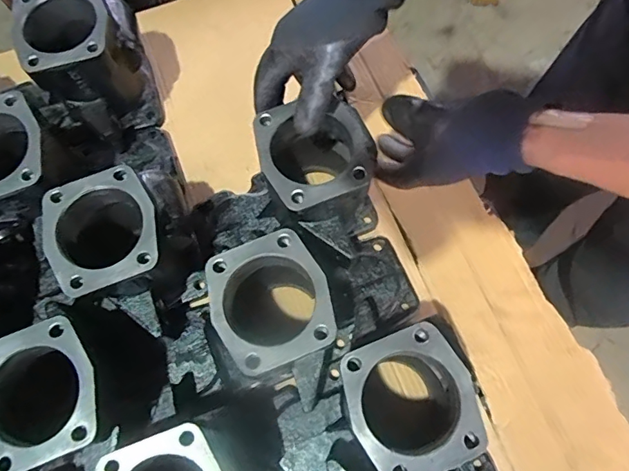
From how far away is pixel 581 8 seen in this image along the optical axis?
135.0cm

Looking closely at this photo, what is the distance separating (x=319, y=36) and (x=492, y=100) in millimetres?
143

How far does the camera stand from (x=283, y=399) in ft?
1.529

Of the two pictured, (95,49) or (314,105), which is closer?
(314,105)

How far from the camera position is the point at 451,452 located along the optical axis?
341mm

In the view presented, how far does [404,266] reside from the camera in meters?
0.519

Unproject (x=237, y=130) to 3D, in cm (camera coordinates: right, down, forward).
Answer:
(-9.1, -12.5, 57.8)

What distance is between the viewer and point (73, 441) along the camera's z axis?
356 millimetres

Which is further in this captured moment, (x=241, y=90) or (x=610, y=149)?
(x=241, y=90)

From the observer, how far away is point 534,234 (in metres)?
0.892

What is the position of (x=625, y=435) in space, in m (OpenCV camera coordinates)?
(0.300, 0.193, 0.465)

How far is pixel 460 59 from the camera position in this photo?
4.418ft

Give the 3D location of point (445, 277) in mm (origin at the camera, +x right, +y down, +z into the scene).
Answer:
(138, 44, 511)

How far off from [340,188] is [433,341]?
0.471 ft

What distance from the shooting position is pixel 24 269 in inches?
20.51

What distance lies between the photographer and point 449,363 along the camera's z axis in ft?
1.186

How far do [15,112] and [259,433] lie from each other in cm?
37.0

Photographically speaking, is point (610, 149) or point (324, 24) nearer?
point (610, 149)

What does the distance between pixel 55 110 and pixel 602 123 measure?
1.822 feet

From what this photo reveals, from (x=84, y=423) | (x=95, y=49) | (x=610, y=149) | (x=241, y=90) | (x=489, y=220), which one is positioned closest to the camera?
(x=610, y=149)

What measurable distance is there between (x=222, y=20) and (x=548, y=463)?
24.59 inches

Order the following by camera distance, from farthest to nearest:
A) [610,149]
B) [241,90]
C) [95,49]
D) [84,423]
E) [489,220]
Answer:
[241,90] > [489,220] > [95,49] > [84,423] > [610,149]

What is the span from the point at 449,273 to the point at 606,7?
13.19 inches
